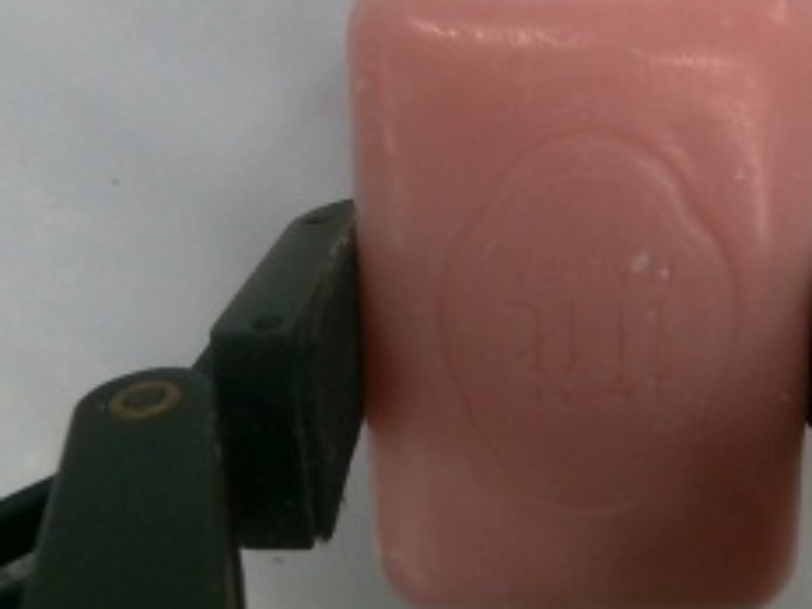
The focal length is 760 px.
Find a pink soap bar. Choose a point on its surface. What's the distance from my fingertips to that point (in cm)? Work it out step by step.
Where the fingertips would meet: at (576, 260), depth ≈ 11.2 cm
Pink soap bar: at (586, 103), depth ≈ 7.2 cm
Ahead = object depth − fingertip depth = 7.2 − 11.2 = -4.0 cm
Right of the fingertips ≈ -0.2 cm
Down from the fingertips ≈ -1.7 cm
Distance = √(ahead² + right² + down²) = √((-4.0)² + (-0.2)² + (-1.7)²) = 4.4 cm
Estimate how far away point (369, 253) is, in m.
0.078
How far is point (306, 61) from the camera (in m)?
0.105
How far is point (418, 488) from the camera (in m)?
0.079
